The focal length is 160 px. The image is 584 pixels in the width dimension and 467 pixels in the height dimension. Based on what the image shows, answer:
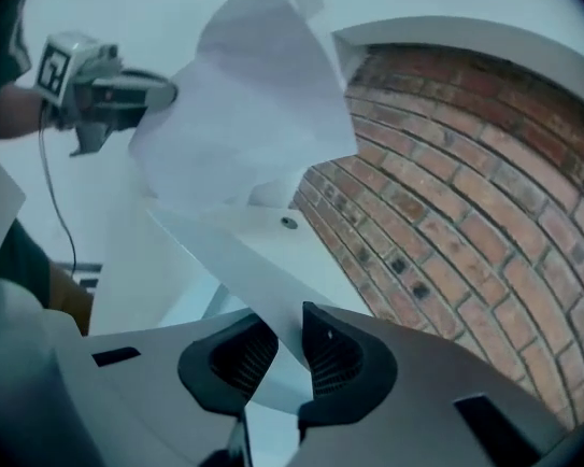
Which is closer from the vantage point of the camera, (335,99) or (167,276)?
(335,99)

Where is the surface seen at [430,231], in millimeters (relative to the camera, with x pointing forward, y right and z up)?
(288, 296, 1)

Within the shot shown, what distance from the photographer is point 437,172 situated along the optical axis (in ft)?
0.884

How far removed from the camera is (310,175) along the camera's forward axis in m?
0.632

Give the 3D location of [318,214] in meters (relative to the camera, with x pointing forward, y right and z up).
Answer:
(0.587, 0.098, 0.068)

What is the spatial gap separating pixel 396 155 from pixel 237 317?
1.518 feet

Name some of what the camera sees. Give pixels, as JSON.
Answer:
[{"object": "cover", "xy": [227, 258]}]

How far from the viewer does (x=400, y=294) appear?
0.339 m

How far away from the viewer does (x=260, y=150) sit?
0.586ft

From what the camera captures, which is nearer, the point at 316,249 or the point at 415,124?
the point at 415,124

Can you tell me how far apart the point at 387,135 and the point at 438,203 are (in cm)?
22.6

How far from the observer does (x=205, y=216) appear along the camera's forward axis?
1.469 ft

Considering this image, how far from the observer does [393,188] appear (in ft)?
1.179

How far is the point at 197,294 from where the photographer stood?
28.9 centimetres

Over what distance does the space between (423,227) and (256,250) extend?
407 mm

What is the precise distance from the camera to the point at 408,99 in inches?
11.57

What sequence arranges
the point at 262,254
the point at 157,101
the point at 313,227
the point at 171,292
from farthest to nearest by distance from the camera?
the point at 313,227
the point at 262,254
the point at 171,292
the point at 157,101

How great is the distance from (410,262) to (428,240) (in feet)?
0.210
